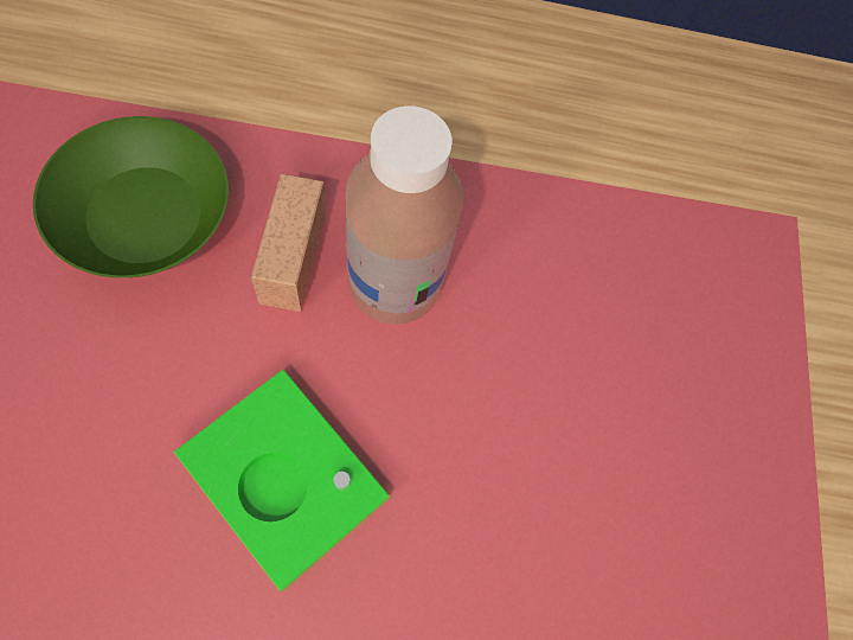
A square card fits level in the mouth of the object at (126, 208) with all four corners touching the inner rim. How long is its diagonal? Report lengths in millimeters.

91

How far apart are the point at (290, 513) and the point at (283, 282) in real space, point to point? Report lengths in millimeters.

106

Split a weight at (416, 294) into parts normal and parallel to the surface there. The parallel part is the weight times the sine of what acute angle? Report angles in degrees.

90

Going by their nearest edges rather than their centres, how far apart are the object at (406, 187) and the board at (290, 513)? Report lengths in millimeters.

51

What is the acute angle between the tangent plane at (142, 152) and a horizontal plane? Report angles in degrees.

46

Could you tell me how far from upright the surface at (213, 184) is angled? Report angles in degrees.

40

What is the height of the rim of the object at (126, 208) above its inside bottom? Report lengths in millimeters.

20

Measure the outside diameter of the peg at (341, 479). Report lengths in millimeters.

7

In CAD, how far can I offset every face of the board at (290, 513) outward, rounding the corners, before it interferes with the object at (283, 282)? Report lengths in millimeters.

35

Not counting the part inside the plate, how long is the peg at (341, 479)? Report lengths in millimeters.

6

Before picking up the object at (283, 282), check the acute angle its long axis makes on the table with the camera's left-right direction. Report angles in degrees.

81

